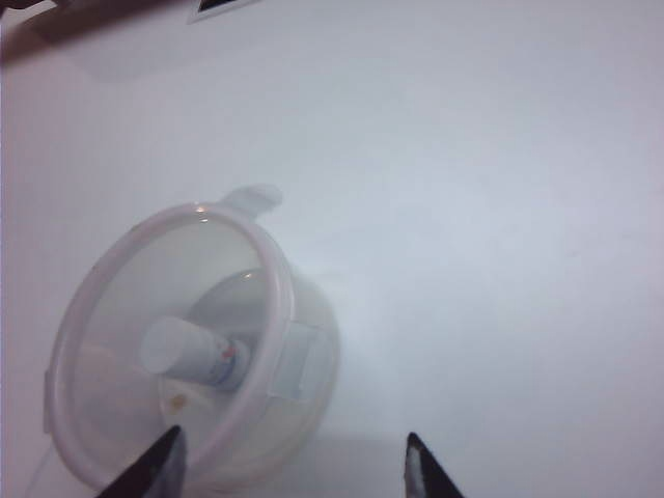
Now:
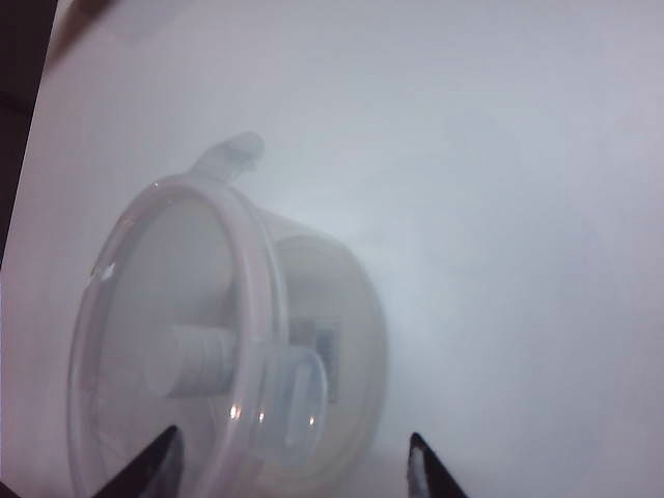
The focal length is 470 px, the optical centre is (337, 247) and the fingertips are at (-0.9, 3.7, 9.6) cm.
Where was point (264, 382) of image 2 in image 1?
[285, 345]
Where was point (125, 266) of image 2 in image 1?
[121, 268]
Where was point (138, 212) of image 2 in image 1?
[151, 225]
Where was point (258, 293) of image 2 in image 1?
[283, 287]
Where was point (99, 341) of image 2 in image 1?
[84, 327]
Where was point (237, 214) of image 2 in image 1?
[267, 238]
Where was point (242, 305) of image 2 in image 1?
[269, 294]
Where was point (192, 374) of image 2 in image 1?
[188, 354]
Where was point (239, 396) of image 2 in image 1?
[264, 354]
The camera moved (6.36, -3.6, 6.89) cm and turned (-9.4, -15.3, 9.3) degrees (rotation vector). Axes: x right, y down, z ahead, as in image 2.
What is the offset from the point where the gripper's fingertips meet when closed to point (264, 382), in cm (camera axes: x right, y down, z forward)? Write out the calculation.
In image 1: (285, 345)
Lens distortion: small
Corrected for the turn = (285, 345) rotated by (9.4, 15.3, -9.3) degrees = (421, 264)
Parallax in x = 421 - 264 = 157 px
Pixels from centre = 421 - 337 = 84 px
Depth = (focal length × move right - pixels from centre × move ahead) / parallax = (470 × 6.36 - 84 × 6.89) / 157 = (2989.2 - 578.76) / 157 = 2410.44 / 157 = 15.4 cm
Right of the camera = (x - centre x) × depth / focal length = (264 - 337) × 15.4 / 470 = -2.4 cm
Down from the camera = (y - centre y) × depth / focal length = (382 - 247) × 15.4 / 470 = 4.4 cm
Offset = (right, down, depth) - fingertips = (-2.4, 4.4, 15.4) - (-0.9, 3.7, 9.6) = (-1.5, 0.7, 5.8) cm
Between the fingers? no
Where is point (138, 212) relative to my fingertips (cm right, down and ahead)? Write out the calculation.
In image 1: (151, 225)
Lens distortion: small
Corrected for the turn = (151, 225) rotated by (9.4, 15.3, -9.3) degrees = (276, 170)
Parallax in x = 276 - 138 = 138 px
Pixels from centre = 276 - 337 = -61 px
Depth = (focal length × move right - pixels from centre × move ahead) / parallax = (470 × 6.36 - (-61) × 6.89) / 138 = (2989.2 - (-420.29)) / 138 = 3409.49 / 138 = 24.7 cm
Right of the camera = (x - centre x) × depth / focal length = (138 - 337) × 24.7 / 470 = -10.5 cm
Down from the camera = (y - centre y) × depth / focal length = (212 - 247) × 24.7 / 470 = -1.8 cm
Offset = (right, down, depth) - fingertips = (-10.5, -1.8, 24.7) - (-0.9, 3.7, 9.6) = (-9.6, -5.5, 15.1) cm
Between the fingers? no
